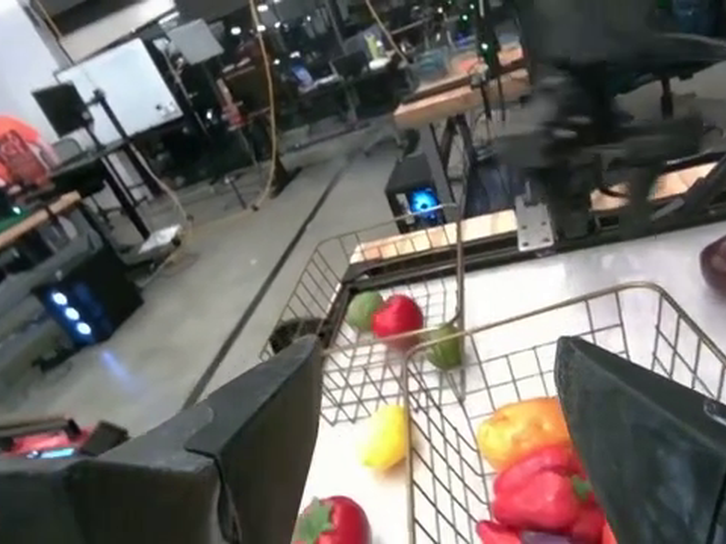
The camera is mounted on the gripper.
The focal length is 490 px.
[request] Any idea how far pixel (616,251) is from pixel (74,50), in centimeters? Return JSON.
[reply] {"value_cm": 570.1}
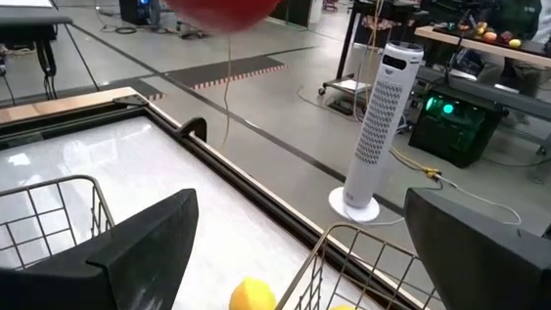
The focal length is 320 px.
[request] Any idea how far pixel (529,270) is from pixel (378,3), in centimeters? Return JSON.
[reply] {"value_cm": 292.4}
